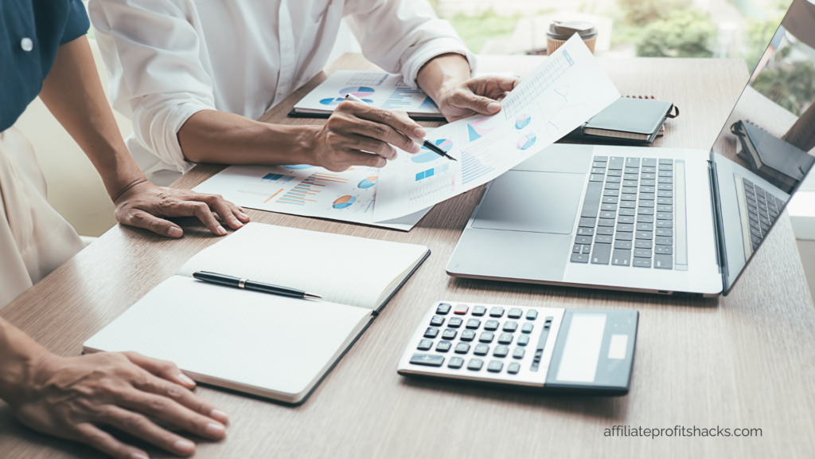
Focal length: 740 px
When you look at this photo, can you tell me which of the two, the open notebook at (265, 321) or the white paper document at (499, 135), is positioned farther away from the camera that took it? the white paper document
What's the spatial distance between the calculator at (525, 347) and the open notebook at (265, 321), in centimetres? 23.3 cm
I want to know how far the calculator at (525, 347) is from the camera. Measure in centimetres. 60.6 cm
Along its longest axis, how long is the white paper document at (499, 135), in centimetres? 32.1 cm
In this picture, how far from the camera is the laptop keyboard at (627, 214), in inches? 30.5 in
